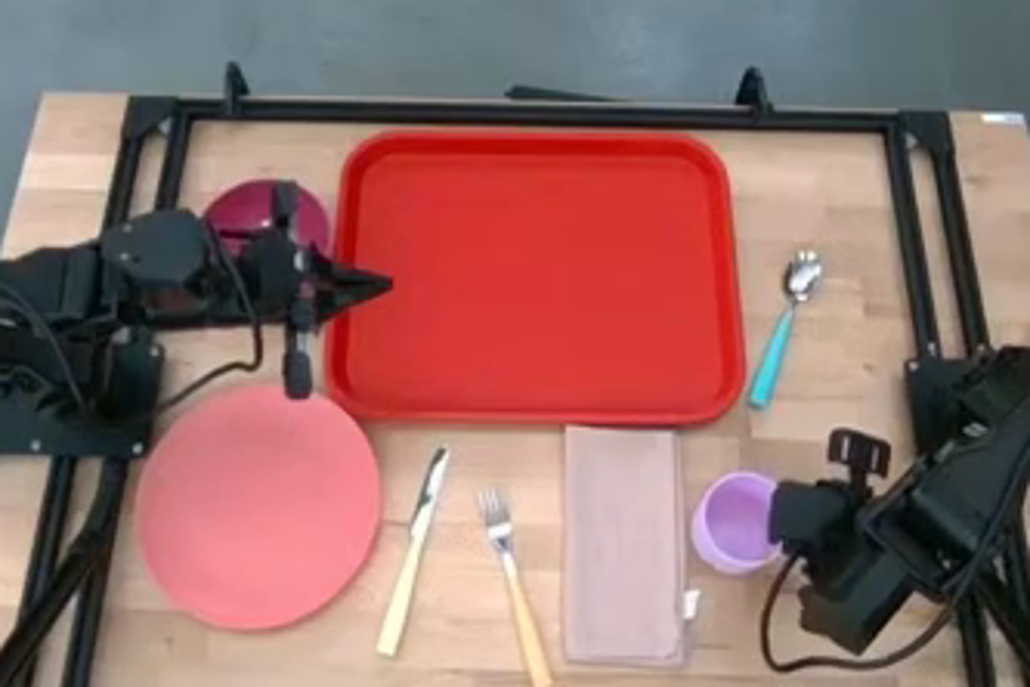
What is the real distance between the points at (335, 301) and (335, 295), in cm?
0.5
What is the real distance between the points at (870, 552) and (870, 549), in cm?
0.3
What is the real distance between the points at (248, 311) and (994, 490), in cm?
57.5
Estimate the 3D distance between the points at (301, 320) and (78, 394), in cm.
26.2
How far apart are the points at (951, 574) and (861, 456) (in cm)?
16.4
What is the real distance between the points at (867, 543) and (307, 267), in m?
0.500
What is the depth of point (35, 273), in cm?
77.2
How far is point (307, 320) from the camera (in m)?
0.818
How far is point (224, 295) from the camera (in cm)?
79.8
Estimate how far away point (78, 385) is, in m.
0.904
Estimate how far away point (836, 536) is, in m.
0.825
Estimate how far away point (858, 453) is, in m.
0.882
